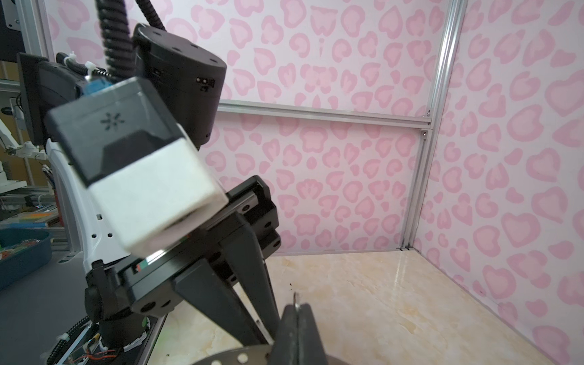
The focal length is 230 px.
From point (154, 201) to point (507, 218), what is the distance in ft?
2.302

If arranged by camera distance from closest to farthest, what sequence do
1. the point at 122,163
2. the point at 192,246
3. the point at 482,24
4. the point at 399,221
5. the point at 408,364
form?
the point at 122,163 → the point at 192,246 → the point at 408,364 → the point at 482,24 → the point at 399,221

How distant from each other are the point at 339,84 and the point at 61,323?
80.1 cm

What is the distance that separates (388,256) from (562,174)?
0.419 m

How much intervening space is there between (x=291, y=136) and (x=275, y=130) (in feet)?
0.165

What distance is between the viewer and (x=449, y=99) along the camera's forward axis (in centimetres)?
68.3

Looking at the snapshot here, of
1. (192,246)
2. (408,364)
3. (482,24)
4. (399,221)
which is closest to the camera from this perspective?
(192,246)

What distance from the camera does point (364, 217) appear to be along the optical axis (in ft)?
2.563

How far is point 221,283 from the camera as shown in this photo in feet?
0.407

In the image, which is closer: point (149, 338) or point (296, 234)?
point (149, 338)

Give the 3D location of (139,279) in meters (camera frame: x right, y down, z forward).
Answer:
(-0.083, 0.050, 0.123)

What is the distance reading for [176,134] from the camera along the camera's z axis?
2.89 inches

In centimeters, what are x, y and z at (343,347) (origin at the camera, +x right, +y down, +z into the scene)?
(9.3, 28.1, 40.2)

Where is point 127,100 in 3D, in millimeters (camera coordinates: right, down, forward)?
(-51, -24, 72)

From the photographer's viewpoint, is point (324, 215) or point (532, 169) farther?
point (324, 215)

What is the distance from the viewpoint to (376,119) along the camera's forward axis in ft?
2.209

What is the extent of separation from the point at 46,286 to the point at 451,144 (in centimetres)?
106.8

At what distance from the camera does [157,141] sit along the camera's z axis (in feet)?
0.230

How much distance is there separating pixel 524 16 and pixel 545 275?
52.6cm

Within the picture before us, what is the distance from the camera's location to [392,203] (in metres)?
0.784

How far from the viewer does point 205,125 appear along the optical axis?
0.563 feet

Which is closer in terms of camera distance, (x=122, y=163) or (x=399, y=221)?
(x=122, y=163)

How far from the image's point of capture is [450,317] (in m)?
0.482
